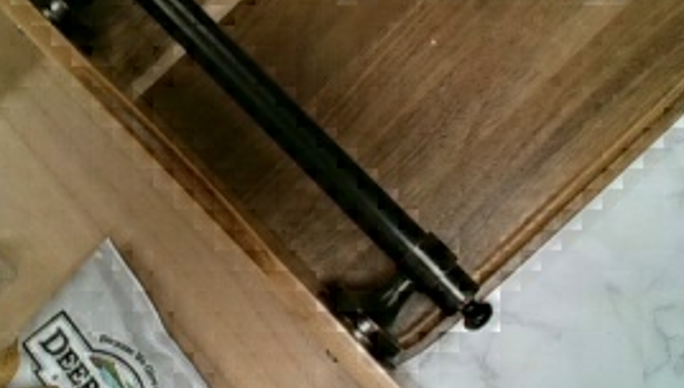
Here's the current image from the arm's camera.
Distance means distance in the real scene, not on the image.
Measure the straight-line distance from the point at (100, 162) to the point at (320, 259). 5.4 in
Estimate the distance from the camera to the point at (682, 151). 17.6 in
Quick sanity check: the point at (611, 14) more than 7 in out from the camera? Yes
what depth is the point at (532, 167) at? 17.6 in
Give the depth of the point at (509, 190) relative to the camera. 17.6 in
